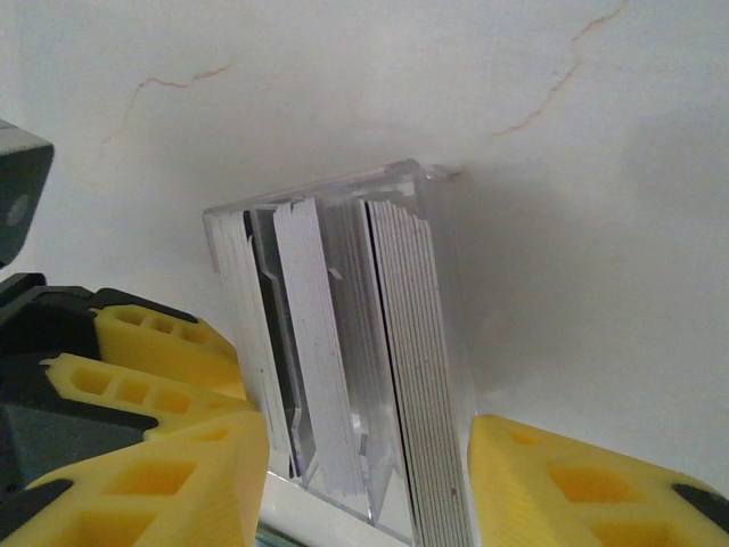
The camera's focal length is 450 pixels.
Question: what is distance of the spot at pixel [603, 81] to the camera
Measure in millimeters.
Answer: Roughly 127 mm from the viewpoint.

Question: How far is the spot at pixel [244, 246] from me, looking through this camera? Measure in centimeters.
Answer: The camera is 12.5 cm from the spot at pixel [244, 246].

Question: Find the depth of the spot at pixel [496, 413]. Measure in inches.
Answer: Estimated at 6.6 in.

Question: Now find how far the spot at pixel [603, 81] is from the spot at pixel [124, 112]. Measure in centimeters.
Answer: Approximately 24.6 cm.

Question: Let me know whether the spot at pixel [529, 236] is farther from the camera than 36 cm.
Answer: No.

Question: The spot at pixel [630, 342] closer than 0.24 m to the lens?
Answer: Yes.

